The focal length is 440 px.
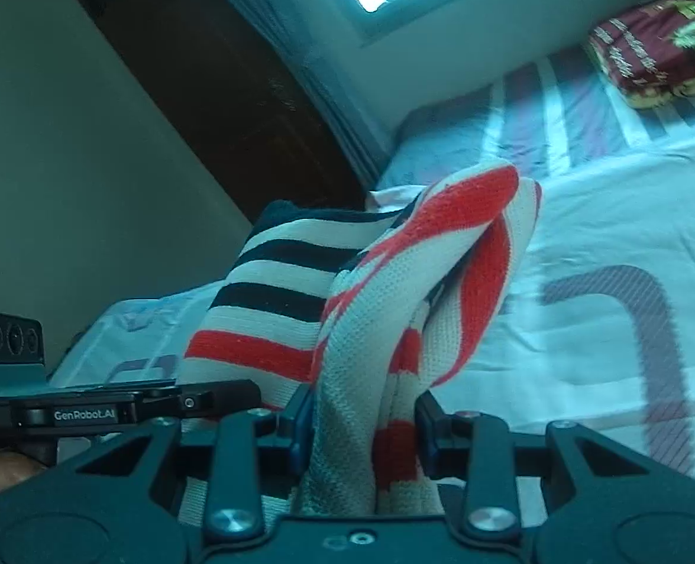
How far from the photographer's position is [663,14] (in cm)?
89.8

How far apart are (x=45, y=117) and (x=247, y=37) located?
1.097 meters

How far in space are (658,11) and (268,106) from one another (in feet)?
5.769

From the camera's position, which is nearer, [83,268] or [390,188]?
[390,188]

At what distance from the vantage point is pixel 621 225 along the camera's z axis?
0.285 meters

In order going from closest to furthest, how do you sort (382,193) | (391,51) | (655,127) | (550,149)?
1. (655,127)
2. (550,149)
3. (382,193)
4. (391,51)

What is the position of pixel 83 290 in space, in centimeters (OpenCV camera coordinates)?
(-125.0, 3.1, 182.2)

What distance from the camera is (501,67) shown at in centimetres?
159.0

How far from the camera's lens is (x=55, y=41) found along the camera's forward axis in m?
1.754

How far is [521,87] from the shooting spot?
1.415 meters

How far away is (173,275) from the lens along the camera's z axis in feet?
7.284

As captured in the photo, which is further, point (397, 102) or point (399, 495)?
point (397, 102)

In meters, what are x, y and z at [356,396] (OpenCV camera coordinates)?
(0.002, 0.030, 0.113)

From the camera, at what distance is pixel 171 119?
2.258 meters

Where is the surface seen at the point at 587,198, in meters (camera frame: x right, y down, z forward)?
(0.201, -0.072, 0.329)

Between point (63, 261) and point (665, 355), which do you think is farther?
point (63, 261)

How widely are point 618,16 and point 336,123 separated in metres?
1.254

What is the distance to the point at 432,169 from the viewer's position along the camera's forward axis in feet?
4.164

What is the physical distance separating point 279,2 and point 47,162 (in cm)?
132.0

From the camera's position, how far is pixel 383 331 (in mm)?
116

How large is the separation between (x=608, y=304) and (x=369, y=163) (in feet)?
5.760

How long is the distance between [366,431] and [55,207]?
2205mm

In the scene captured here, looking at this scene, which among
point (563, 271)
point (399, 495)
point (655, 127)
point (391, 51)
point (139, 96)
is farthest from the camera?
point (139, 96)
